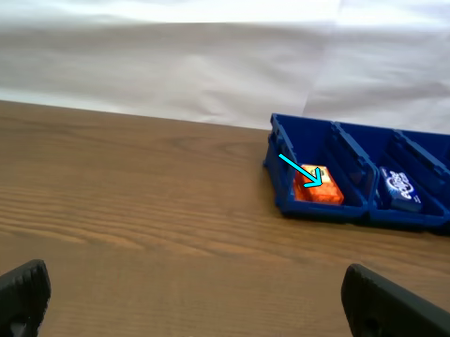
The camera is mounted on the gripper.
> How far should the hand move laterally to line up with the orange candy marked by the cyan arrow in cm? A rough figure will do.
right by 14
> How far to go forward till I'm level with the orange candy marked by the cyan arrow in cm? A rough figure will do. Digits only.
27
